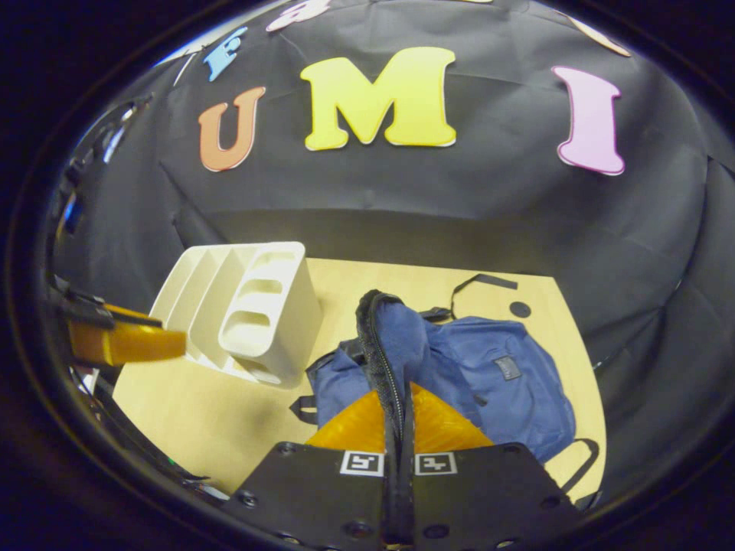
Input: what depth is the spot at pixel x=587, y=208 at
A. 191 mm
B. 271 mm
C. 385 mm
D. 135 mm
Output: C
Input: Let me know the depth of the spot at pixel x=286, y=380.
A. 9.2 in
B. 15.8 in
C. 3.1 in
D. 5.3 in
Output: B
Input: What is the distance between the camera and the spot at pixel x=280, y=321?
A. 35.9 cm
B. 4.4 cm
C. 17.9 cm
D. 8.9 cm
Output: A
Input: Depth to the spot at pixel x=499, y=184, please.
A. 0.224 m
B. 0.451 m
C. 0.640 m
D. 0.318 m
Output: B
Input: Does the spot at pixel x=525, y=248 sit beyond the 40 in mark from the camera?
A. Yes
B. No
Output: B
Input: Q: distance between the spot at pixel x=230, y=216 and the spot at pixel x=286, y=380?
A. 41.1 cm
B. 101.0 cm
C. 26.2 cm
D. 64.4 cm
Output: D
